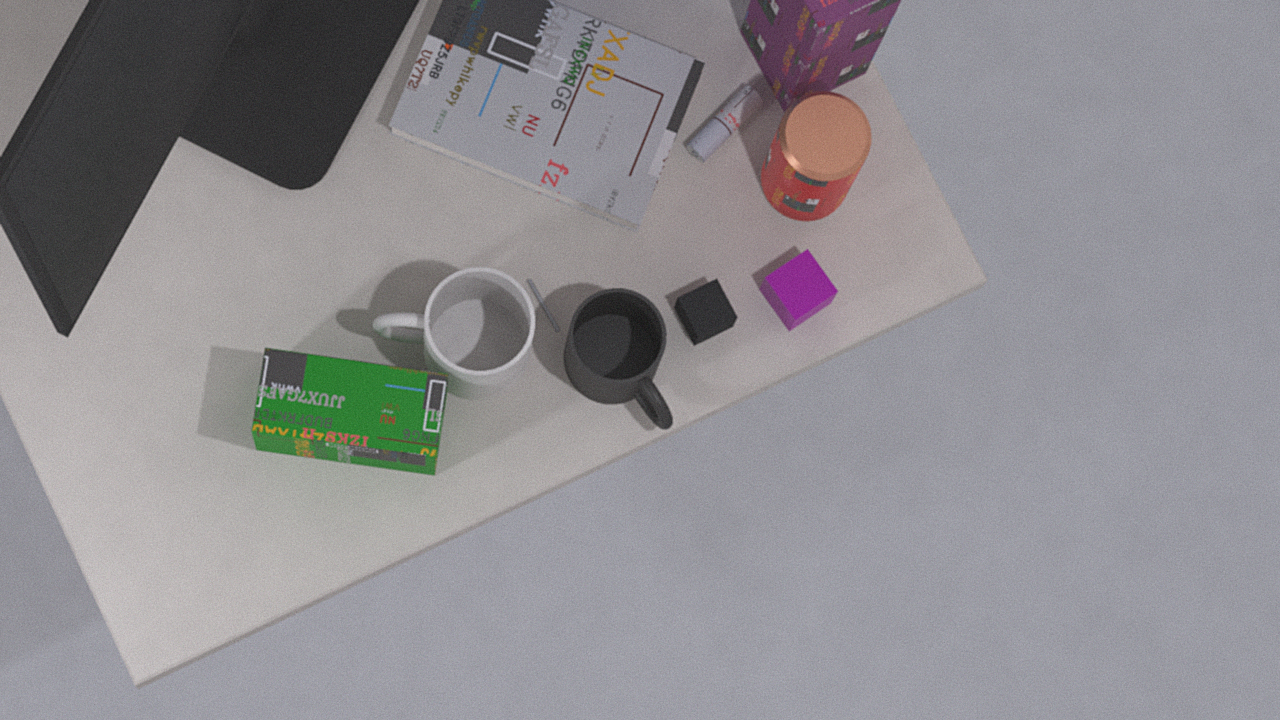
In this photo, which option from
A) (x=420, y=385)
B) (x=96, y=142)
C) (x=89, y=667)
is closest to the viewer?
(x=96, y=142)

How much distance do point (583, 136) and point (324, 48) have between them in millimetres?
203

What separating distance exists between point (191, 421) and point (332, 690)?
772 mm

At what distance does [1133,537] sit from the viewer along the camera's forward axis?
9.837 ft

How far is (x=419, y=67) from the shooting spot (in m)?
2.232

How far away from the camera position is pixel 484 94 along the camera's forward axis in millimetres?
2231

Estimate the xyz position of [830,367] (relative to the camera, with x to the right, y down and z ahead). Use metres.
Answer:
(0.189, 0.007, 3.011)

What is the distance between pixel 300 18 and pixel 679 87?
285 millimetres

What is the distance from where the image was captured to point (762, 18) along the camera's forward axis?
2200mm

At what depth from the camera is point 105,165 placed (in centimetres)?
191.3

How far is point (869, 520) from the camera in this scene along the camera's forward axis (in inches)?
117.41

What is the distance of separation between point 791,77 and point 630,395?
0.259 meters

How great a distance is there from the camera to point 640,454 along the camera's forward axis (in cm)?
297.9

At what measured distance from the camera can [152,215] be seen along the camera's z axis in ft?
7.273

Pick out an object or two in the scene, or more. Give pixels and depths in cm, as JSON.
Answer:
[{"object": "can", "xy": [815, 155], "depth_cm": 213.6}, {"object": "mug", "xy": [618, 351], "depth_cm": 221.7}]

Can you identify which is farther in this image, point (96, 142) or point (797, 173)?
point (797, 173)

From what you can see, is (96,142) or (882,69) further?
(882,69)

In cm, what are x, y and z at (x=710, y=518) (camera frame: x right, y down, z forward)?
(6.9, 15.5, 297.1)
